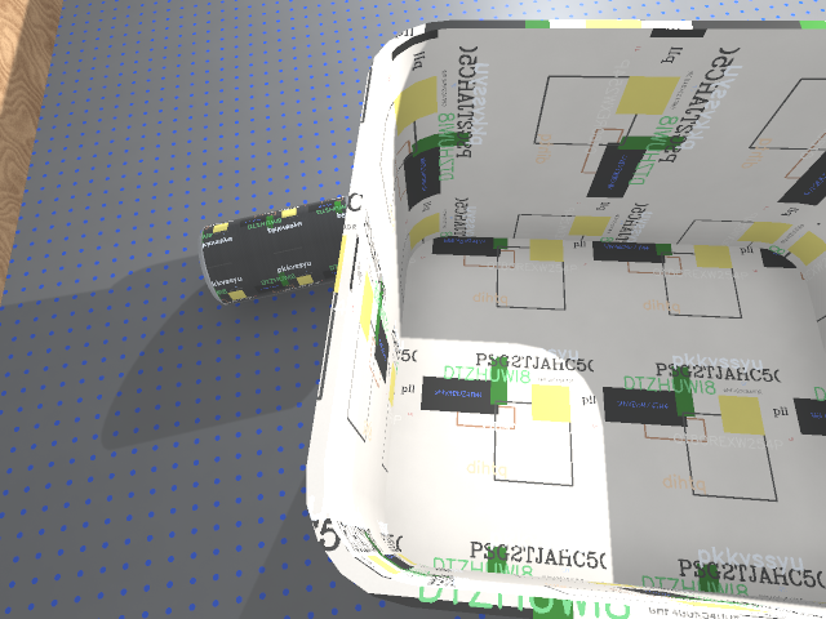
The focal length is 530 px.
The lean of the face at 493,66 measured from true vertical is 0°.
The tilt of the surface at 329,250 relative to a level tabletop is 46°.
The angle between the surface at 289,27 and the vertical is 90°.
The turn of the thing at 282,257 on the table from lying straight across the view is 12°.
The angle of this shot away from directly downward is 25°.
